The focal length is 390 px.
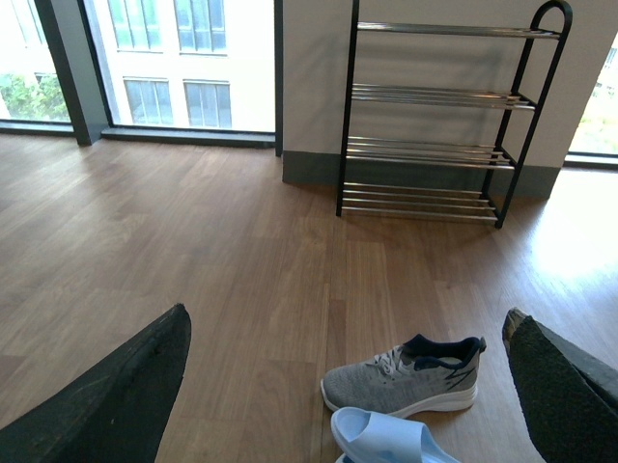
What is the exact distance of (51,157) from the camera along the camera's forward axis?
1545 mm

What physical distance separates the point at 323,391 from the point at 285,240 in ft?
1.582

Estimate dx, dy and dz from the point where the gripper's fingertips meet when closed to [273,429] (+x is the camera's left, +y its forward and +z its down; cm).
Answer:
(6.3, 49.8, 28.0)

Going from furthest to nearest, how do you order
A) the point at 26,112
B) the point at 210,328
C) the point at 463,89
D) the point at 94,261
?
1. the point at 26,112
2. the point at 463,89
3. the point at 94,261
4. the point at 210,328

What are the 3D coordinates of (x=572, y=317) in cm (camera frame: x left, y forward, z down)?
(-55.9, 80.9, 17.2)

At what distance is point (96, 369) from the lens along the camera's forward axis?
0.074 metres

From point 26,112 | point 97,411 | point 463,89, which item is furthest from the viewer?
point 26,112

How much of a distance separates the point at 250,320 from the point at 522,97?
103.6 cm

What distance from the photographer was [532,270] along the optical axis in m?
0.955

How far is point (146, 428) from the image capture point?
0.079m

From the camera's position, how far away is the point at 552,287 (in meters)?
0.896

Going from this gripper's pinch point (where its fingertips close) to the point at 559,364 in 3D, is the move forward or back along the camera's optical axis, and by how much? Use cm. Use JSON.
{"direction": "back", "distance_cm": 2.3}

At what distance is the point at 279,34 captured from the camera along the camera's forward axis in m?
1.414

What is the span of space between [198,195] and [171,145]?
0.561 metres

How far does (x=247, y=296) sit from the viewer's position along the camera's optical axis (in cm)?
84.8

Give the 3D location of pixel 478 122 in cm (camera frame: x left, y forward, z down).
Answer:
(-56.3, 127.0, -38.1)

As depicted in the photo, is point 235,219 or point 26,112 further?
point 26,112

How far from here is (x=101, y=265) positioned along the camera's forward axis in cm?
93.1

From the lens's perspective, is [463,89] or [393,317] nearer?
[393,317]

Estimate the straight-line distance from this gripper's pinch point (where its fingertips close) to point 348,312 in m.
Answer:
0.735

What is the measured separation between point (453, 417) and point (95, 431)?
0.673 meters

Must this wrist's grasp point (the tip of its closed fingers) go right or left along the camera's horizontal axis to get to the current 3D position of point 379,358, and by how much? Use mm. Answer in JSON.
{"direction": "right", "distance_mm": 108}

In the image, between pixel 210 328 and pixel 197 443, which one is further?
pixel 210 328

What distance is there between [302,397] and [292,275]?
12.78 inches

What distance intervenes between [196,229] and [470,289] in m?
0.737

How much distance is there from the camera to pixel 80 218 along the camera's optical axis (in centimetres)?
113.0

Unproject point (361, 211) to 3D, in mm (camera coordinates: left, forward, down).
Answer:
(-166, 1207, -79)
